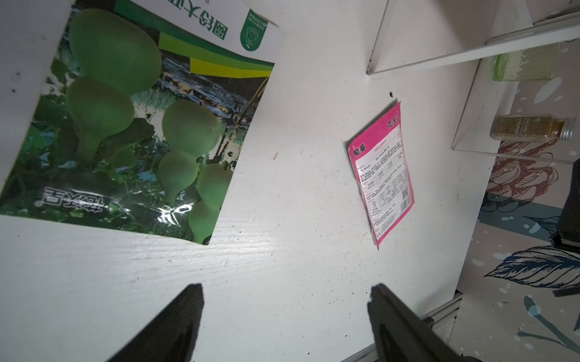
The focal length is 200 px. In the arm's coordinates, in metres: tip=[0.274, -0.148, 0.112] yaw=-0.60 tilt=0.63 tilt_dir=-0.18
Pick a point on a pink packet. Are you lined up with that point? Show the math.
Pink packet: pixel (375, 150)
Going straight down, the gripper lands at: (222, 215)
Gap right in the picture ~ 0.199 m
Gap up in the picture ~ 0.042 m
Picture right, in the arm's axes = (cos(yaw), sin(yaw)) = (cos(-0.60), sin(-0.60)) = (0.825, -0.565)
Picture up, in the arm's axes = (-sin(yaw), cos(yaw)) = (0.565, 0.825)
Move = gap right * picture right + gap up * picture up = 0.199 * (0.825, -0.565) + 0.042 * (0.565, 0.825) = (0.188, -0.078) m
Target = tip + move = (0.274, -0.148) + (0.188, -0.078) = (0.462, -0.226) m
Distance to move = sqrt(0.188**2 + (-0.078)**2) = 0.204 m
Lined up (within 0.02 m)? 0.204 >= 0.02, so no
